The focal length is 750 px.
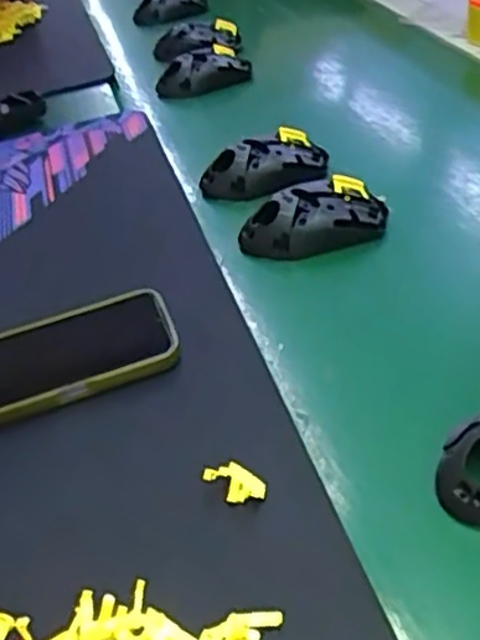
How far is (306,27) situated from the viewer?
1088 millimetres

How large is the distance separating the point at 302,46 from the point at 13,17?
451 mm

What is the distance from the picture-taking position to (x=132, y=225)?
0.610 meters

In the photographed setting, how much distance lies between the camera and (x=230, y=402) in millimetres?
442

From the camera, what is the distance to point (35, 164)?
74.9 cm

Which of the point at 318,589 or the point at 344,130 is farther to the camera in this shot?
the point at 344,130

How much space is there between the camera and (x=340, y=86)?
106.2cm

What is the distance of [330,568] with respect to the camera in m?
0.350

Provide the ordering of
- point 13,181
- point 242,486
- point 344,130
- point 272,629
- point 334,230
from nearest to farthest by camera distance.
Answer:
point 272,629 → point 242,486 → point 334,230 → point 13,181 → point 344,130

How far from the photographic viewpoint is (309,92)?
3.667 ft

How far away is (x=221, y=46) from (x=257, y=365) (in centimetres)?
57.7

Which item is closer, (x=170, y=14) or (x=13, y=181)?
(x=13, y=181)

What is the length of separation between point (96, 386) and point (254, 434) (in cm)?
11.0

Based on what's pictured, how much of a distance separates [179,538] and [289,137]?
0.419m

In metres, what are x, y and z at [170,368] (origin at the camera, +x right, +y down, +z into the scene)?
(-0.044, 0.031, 0.475)

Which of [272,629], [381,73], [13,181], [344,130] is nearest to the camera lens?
[272,629]

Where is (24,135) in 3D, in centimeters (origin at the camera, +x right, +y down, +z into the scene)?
(-23.2, -19.8, 80.7)

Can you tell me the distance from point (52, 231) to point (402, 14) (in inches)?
24.30

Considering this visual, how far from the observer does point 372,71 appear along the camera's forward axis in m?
0.993

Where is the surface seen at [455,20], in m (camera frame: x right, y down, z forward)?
(0.276, -0.383, 0.945)

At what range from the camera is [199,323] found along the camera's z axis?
1.632 ft

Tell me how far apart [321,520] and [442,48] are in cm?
68.6
